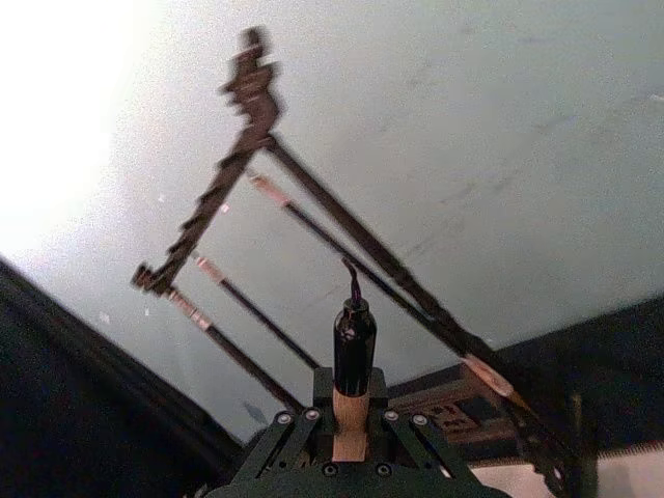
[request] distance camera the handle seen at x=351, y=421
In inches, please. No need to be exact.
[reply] 6 in
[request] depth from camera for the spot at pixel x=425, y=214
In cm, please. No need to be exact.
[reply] 42 cm
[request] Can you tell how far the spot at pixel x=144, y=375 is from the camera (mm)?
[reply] 1010 mm
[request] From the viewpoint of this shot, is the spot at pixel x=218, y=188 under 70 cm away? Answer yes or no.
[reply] yes
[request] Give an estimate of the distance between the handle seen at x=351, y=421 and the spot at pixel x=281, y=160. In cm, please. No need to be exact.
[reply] 17 cm
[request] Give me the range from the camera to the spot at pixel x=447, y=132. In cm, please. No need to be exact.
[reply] 36 cm
